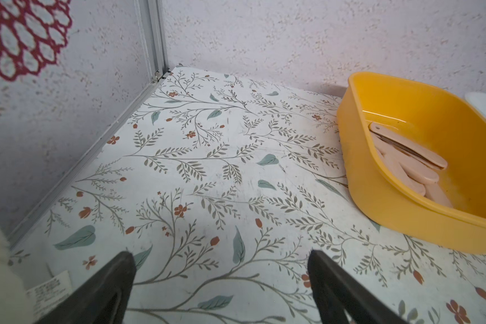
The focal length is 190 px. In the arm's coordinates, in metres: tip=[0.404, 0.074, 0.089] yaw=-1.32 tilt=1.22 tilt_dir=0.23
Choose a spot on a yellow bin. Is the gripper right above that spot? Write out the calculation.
Yellow bin: pixel (416, 109)
Going straight down, the gripper lands at: (221, 293)
Offset right in the image ≈ 0.319 m
Offset up in the image ≈ 0.232 m
Image right, in the arm's axes = (cos(yaw), sin(yaw)) = (cos(-1.32), sin(-1.32)) = (0.248, -0.969)
Image up, in the arm's axes = (-sin(yaw), cos(yaw)) = (0.969, 0.248)
Move = offset right · image right + offset up · image up = 0.319 · (0.248, -0.969) + 0.232 · (0.969, 0.248) = (0.304, -0.252) m
Target = tip + move = (0.404, 0.074) + (0.304, -0.252) = (0.708, -0.178) m
Distance to move = √(0.304² + (-0.252)²) = 0.395 m
Lined up (within 0.02 m)? 0.395 ≥ 0.02, so no
